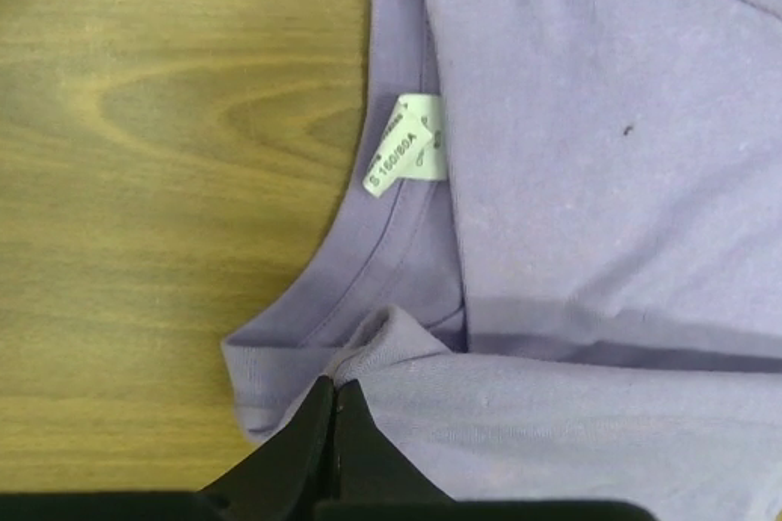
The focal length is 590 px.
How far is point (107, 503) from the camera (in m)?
0.034
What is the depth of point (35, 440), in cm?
18.9
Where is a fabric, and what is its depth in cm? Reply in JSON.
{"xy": [601, 317], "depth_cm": 20.9}
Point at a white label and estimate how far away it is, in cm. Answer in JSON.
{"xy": [409, 151], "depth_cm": 17.2}
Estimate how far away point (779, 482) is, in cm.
25.1
